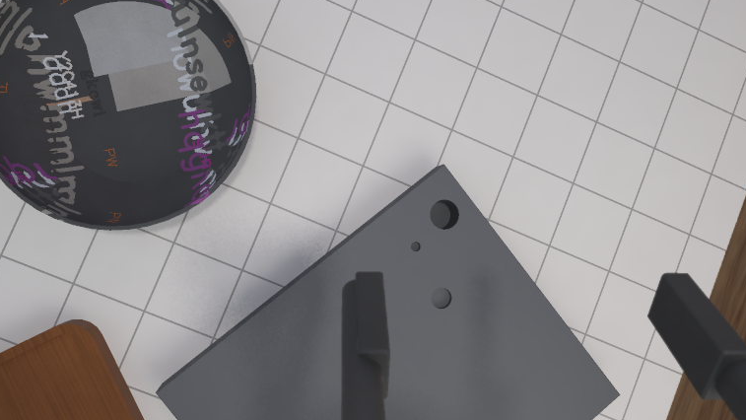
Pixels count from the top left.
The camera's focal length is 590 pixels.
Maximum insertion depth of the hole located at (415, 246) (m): 0.003 m
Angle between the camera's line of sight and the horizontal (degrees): 81°
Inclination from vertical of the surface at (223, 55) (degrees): 41°
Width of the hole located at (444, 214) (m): 0.014 m
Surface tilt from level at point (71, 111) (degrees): 0°
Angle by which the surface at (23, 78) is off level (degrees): 49°
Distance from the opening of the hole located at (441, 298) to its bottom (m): 0.003 m
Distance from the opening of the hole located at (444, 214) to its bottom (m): 0.015 m
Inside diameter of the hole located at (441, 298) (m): 0.010 m
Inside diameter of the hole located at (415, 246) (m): 0.005 m
